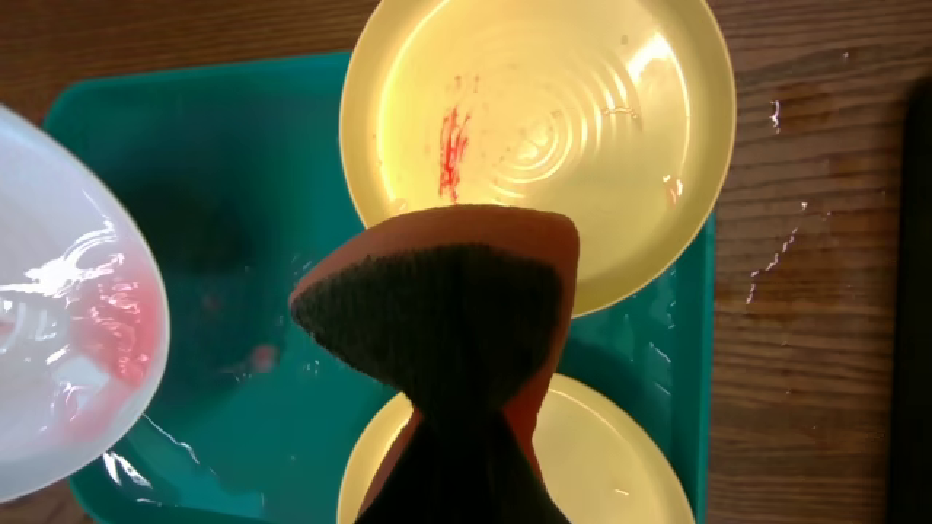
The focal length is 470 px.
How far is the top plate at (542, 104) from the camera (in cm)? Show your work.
Actual span ≈ 18.4 cm
Edge pixels: (342, 157), (728, 157)
Span in pixels = 728 - 342 = 386 px
Depth = focal length × actual span / span in pixels = 470 × 18.4 / 386 = 22.4 cm
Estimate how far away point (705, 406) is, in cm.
23.5
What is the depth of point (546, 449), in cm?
25.4
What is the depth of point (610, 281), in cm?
23.5
